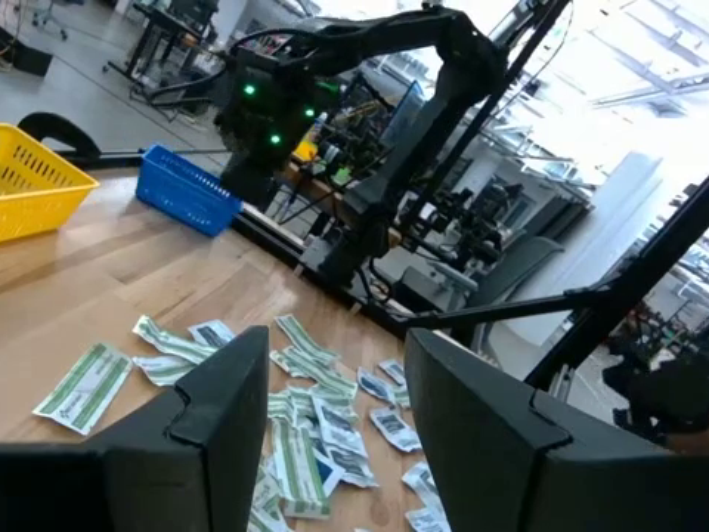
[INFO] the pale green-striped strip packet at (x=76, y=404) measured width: 3.4cm
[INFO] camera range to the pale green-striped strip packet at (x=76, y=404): 30.2cm
